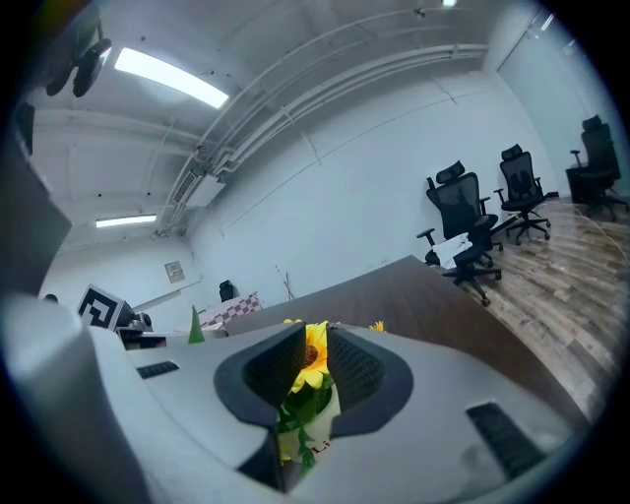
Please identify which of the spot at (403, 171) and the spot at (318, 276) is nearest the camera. spot at (403, 171)
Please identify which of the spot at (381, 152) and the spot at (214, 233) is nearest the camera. spot at (381, 152)
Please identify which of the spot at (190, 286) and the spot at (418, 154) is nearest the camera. spot at (418, 154)
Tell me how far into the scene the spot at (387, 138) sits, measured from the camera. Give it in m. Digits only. 1.61
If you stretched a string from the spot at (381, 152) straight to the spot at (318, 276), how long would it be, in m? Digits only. 2.03
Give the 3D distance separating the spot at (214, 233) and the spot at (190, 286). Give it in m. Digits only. 1.69
